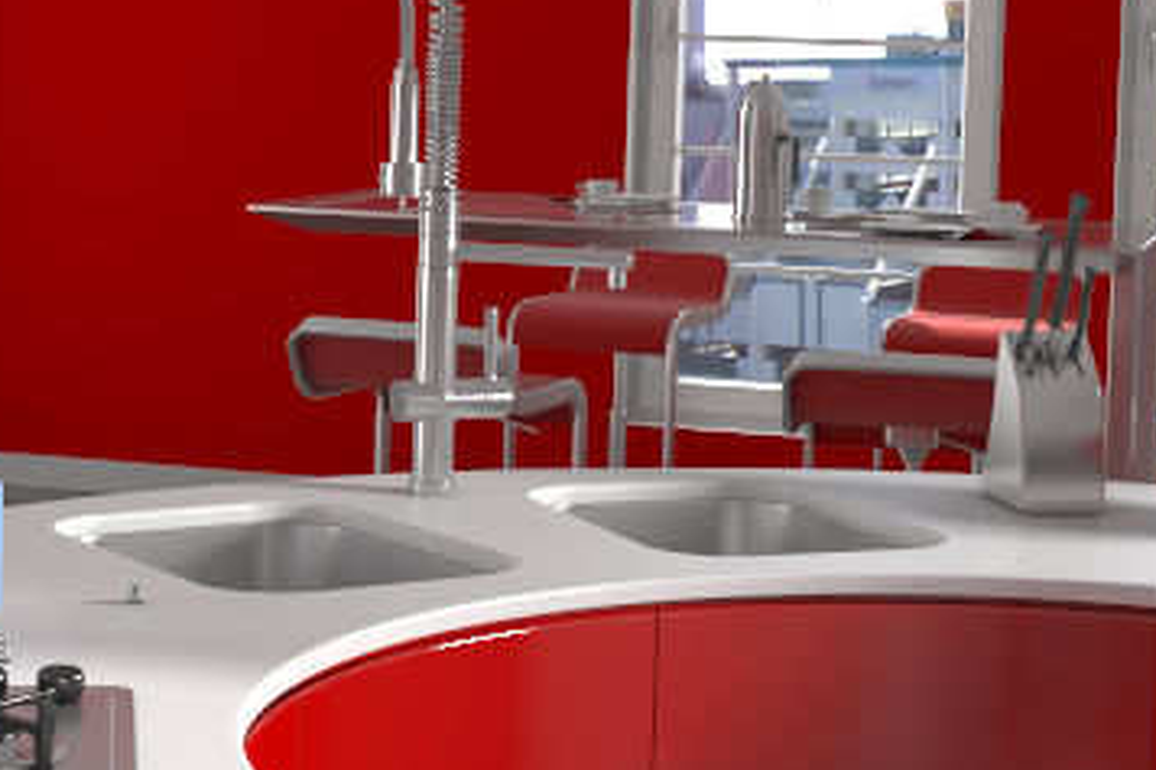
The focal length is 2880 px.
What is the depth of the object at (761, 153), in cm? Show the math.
Edges: (771, 80), (760, 231)
Actual span: about 29.6 cm
Span in the image = sqrt((771 - 760)^2 + (231 - 80)^2) = 151 px
Distance from the camera = focal length * actual span / span in the image = 2880 * 29.6 / 151 = 564.6 cm
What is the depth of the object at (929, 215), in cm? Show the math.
Edges: (868, 216), (976, 217)
Actual span: about 22.0 cm
Span in the image = sqrt((976 - 868)^2 + (217 - 216)^2) = 108 px
Distance from the camera = focal length * actual span / span in the image = 2880 * 22.0 / 108 = 586.7 cm
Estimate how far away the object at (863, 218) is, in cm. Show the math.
Edges: (804, 216), (924, 216)
Actual span: about 23.4 cm
Span in the image = 924 - 804 = 120 px
Distance from the camera = focal length * actual span / span in the image = 2880 * 23.4 / 120 = 561.6 cm
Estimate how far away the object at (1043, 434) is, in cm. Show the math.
Edges: (1047, 330), (1047, 514)
Actual span: about 19.2 cm
Span in the image = 514 - 330 = 184 px
Distance from the camera = focal length * actual span / span in the image = 2880 * 19.2 / 184 = 300.5 cm
